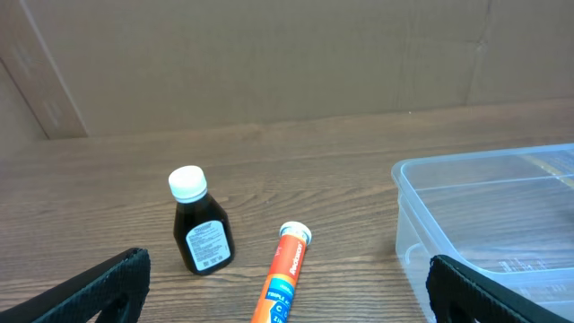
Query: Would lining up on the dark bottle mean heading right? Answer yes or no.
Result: No.
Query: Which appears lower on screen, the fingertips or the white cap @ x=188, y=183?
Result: The fingertips.
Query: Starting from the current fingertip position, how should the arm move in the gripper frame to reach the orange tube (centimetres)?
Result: Left: 0.7 centimeters, down: 13.0 centimeters, forward: 9.7 centimeters.
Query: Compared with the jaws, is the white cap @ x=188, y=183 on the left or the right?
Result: Left.
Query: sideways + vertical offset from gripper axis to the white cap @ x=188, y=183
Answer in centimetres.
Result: Left: 8.5 centimeters, down: 5.5 centimeters.
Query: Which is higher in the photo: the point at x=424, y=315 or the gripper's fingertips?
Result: The gripper's fingertips.
